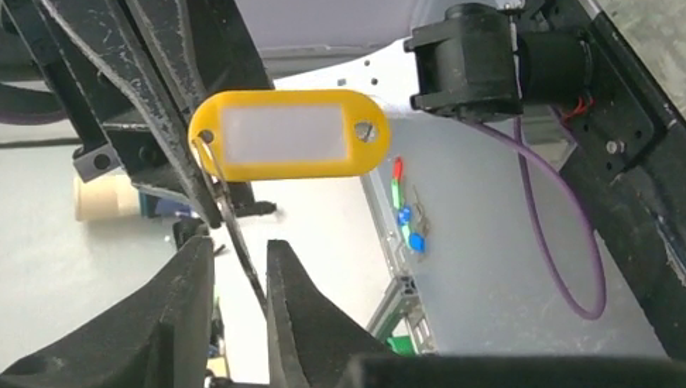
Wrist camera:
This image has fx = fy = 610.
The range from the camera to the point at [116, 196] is 2921mm.
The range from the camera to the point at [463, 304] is 794mm.
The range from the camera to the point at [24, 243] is 2879mm.
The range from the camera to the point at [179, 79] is 159mm.
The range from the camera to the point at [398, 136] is 934mm.
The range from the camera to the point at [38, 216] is 2975mm.
